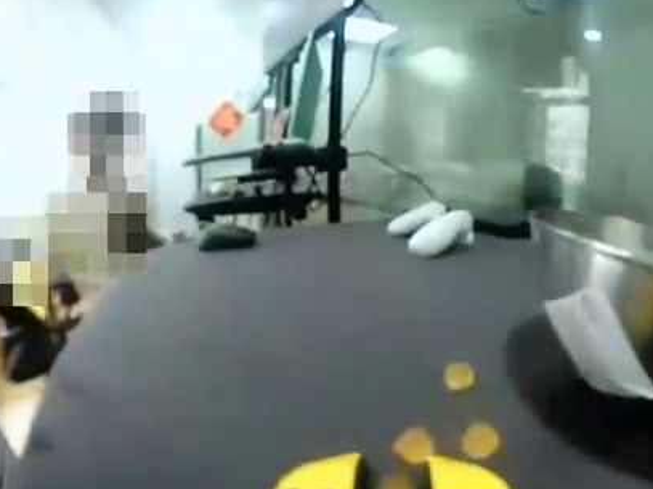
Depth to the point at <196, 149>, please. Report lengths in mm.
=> Depth: 3425 mm.
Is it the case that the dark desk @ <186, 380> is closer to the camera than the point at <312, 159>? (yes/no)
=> Yes.
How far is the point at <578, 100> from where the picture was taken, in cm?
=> Around 43.7 cm.
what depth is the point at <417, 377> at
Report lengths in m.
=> Looks like 0.166 m.
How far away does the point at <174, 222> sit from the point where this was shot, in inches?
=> Around 139.7 in.
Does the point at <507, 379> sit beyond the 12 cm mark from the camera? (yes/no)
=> Yes.
